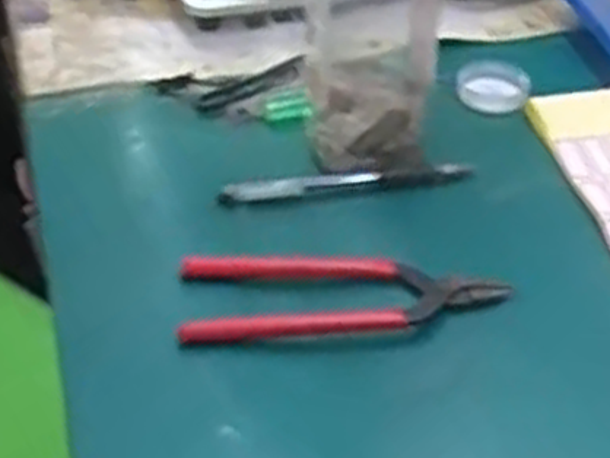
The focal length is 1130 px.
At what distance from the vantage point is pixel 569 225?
55.1 cm

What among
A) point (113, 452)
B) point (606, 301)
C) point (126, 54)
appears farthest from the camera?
point (126, 54)

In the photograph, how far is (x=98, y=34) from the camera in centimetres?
68.8

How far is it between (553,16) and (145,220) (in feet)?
1.09

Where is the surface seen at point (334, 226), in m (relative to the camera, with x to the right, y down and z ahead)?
(0.015, -0.001, 0.559)

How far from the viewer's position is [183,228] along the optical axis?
0.55m

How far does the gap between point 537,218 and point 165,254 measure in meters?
0.18

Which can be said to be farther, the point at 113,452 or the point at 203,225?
the point at 203,225

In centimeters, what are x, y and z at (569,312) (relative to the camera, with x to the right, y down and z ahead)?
(12.0, 3.8, 50.7)

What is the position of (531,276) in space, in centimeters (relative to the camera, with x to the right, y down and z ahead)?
(10.6, 2.2, 52.4)

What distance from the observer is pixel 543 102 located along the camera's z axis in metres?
0.62

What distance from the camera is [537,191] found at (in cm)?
57.2

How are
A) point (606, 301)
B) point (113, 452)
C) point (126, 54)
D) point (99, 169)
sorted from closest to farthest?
1. point (113, 452)
2. point (606, 301)
3. point (99, 169)
4. point (126, 54)

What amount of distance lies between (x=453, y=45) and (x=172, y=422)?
0.33 metres

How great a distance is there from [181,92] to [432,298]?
21.8 cm

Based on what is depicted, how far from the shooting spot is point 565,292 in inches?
20.31

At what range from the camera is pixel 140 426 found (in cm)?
45.6

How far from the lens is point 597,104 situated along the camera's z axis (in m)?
0.62

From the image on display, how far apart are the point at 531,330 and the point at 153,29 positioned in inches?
12.89

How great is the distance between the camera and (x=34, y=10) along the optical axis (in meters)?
0.71

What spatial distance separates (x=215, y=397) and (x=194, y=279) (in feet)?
0.21

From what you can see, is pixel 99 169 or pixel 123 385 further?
pixel 99 169
